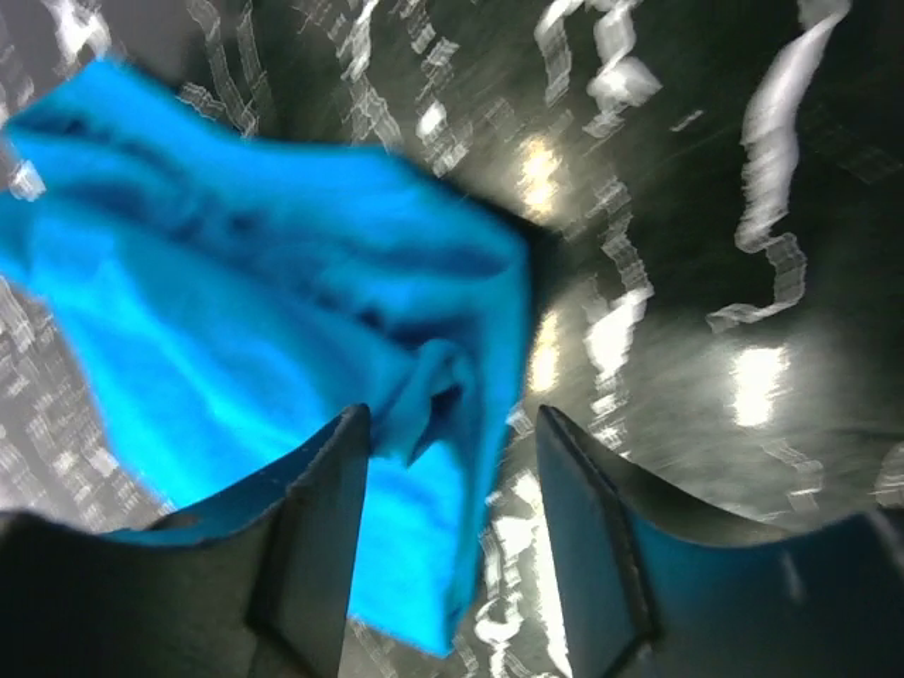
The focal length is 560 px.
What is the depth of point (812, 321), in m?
0.14
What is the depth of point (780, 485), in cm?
16.6
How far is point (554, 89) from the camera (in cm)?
14.7
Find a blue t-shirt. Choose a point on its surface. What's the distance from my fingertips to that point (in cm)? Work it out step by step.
Where the fingertips would meet: at (451, 417), depth ≈ 14.9 cm
Blue t-shirt: at (270, 312), depth ≈ 17.6 cm
Ahead = object depth - fingertip depth = 17.6 - 14.9 = 2.7 cm
Right of the fingertips ≈ -5.8 cm
Down from the fingertips ≈ -3.0 cm
Distance = sqrt(ahead^2 + right^2 + down^2) = sqrt(2.7^2 + (-5.8)^2 + (-3.0)^2) = 7.1 cm
